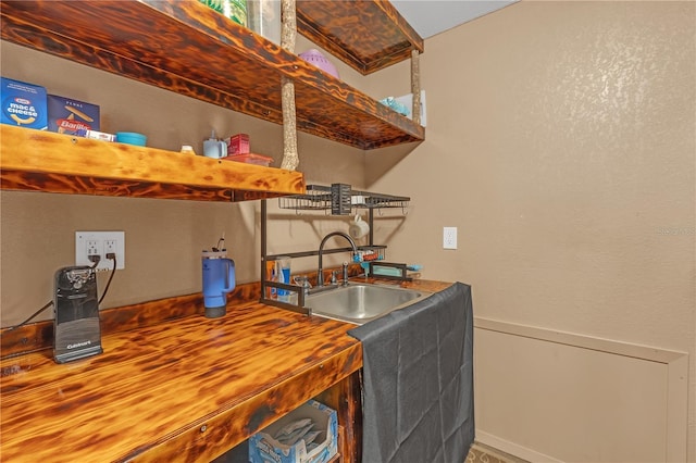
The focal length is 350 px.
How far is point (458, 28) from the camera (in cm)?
153.7
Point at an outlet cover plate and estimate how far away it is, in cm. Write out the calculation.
Pixel: (100, 249)
Endpoints: (75, 246), (125, 252)
Size in the image = sqrt((125 - 75)^2 + (252 - 246)^2) = 50 px
Actual size ≈ 13.1 cm
Depth = focal length * actual size / size in the image = 350 * 13.1 / 50 = 91.7 cm
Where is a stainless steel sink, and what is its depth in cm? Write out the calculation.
Pixel: (361, 301)
Endpoints: (307, 305), (431, 293)
Size in the image = sqrt((431 - 307)^2 + (305 - 293)^2) = 125 px
Actual size ≈ 51.6 cm
Depth = focal length * actual size / size in the image = 350 * 51.6 / 125 = 144.5 cm
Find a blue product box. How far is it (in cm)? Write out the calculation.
Pixel: (71, 115)
Endpoints: (48, 110), (98, 121)
Size in the image = sqrt((98 - 48)^2 + (121 - 110)^2) = 51 px
Actual size ≈ 12.1 cm
Depth = focal length * actual size / size in the image = 350 * 12.1 / 51 = 83.0 cm
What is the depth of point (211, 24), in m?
0.798
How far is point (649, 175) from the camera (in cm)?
116.6
